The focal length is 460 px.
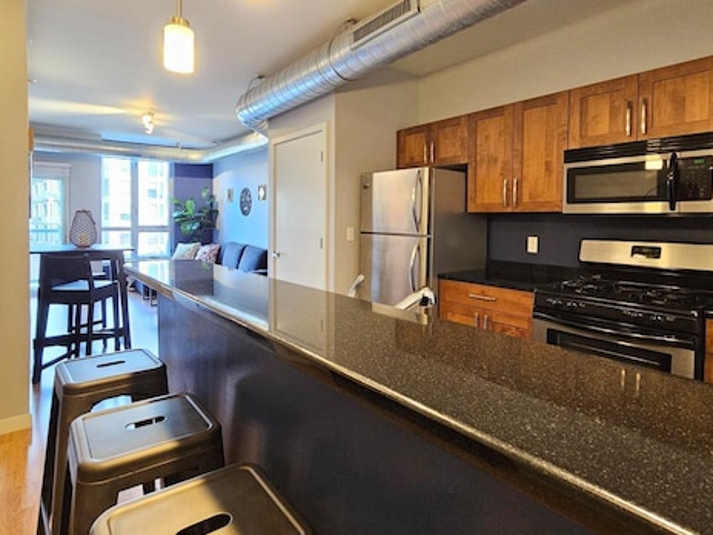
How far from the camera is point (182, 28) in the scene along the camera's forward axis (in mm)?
1628

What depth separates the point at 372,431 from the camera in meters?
0.96

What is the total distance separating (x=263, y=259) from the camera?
19.3 ft

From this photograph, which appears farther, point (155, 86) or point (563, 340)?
point (155, 86)

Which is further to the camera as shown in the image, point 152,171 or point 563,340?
point 152,171

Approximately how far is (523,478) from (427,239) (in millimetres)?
2732

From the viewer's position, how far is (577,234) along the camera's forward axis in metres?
3.04

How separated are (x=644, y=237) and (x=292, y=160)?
285 centimetres

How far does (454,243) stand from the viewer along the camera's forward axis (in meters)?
3.34

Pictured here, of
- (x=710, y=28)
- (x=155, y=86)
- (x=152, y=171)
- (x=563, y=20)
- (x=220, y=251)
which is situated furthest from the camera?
(x=152, y=171)

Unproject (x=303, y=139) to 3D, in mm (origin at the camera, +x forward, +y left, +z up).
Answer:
(4000, 471, 1149)

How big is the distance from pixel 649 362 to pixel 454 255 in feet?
4.81

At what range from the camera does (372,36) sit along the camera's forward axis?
2503 mm

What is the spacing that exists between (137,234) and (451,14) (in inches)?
315

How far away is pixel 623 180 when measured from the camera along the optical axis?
8.21 feet

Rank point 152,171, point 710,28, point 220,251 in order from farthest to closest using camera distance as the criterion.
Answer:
point 152,171
point 220,251
point 710,28

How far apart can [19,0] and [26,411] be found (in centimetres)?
234

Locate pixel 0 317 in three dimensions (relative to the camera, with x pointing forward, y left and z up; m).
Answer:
(2.61, 2.01, -0.27)

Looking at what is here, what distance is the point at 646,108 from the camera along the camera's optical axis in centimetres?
240

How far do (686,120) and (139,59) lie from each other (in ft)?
12.5

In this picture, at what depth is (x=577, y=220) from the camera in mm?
3028

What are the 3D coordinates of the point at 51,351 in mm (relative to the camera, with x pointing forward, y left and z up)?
(4353, 2858, -771)

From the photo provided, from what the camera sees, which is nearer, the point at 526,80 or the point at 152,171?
the point at 526,80
